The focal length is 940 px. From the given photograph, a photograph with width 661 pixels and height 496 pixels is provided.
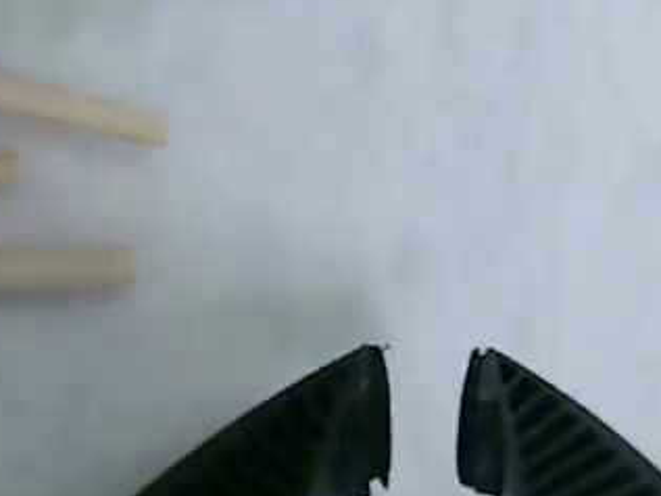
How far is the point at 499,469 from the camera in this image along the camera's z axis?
116 millimetres

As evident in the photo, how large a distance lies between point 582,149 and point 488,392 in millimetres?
68

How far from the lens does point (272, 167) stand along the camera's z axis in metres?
0.16

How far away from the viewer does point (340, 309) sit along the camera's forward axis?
0.530 ft

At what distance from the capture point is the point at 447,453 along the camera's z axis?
16.5 centimetres

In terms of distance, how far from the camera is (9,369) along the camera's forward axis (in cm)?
15.1

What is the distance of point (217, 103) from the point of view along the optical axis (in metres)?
0.16

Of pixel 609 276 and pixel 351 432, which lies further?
pixel 609 276

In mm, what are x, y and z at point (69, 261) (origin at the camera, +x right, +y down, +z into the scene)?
(-39, 2, 150)

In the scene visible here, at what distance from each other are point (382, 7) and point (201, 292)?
0.191 ft

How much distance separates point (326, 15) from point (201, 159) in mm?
33

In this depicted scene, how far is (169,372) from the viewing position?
0.15 meters

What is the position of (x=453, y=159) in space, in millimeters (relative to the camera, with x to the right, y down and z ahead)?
(22, -16, 166)

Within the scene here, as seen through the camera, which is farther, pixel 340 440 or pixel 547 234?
pixel 547 234

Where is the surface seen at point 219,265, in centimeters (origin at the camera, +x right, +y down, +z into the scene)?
(-1.8, 0.3, 15.7)

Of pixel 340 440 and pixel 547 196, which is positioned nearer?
pixel 340 440

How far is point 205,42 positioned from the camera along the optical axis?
0.16m

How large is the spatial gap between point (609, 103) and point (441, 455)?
7.3cm

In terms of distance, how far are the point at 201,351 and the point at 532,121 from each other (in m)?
0.07

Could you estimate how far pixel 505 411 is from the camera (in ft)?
0.39

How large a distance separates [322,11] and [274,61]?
0.040ft
